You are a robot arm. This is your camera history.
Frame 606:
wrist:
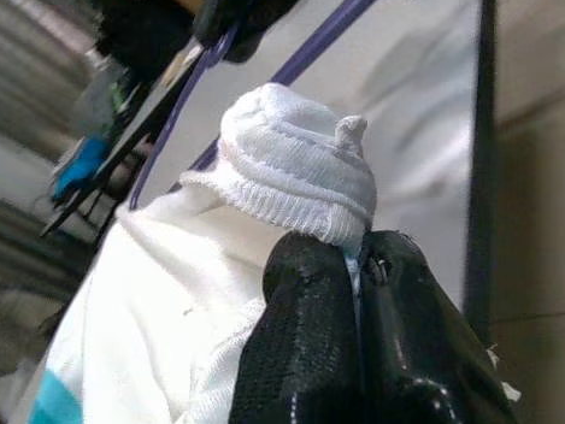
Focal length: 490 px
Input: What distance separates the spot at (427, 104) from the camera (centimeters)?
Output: 26.9 cm
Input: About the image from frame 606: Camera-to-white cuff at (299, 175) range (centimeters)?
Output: 8.7 cm
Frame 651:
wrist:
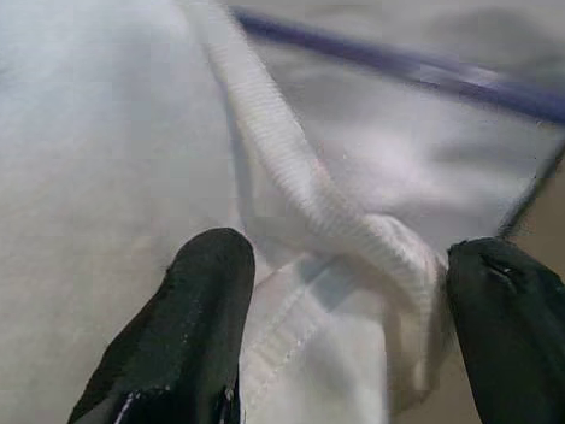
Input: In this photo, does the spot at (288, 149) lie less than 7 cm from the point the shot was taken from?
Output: no
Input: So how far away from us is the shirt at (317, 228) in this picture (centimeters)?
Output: 10.5 cm
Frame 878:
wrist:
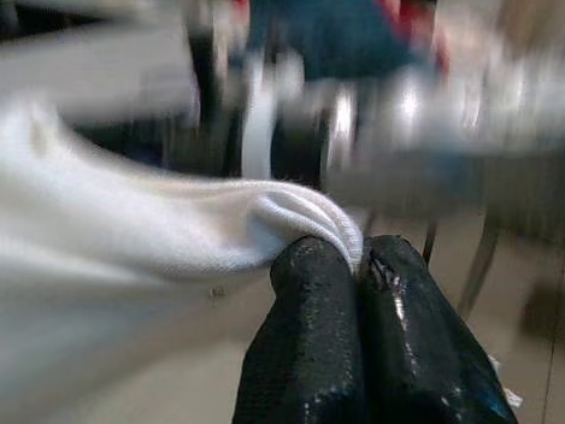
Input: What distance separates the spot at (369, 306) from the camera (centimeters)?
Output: 7.1 cm
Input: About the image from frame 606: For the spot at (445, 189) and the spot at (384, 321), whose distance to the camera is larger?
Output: the spot at (445, 189)
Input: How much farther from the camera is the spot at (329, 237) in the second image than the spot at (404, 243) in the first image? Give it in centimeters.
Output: 2.6 cm
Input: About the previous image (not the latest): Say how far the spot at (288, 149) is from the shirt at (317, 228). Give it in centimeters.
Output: 2.1 cm
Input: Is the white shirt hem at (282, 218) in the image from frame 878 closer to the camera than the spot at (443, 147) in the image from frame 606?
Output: yes
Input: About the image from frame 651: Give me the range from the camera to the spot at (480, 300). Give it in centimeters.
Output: 8.2 cm
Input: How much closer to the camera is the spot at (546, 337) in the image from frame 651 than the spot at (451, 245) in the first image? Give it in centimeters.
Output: 12.6 cm
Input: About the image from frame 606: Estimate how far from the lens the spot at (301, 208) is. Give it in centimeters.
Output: 8.4 cm
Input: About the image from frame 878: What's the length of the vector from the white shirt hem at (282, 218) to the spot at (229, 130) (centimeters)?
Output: 12.9 cm
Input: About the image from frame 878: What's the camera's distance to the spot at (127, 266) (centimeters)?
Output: 10.3 cm
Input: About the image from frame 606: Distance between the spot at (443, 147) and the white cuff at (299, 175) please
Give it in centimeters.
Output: 16.4 cm
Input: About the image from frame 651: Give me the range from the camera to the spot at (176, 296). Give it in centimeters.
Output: 7.6 cm
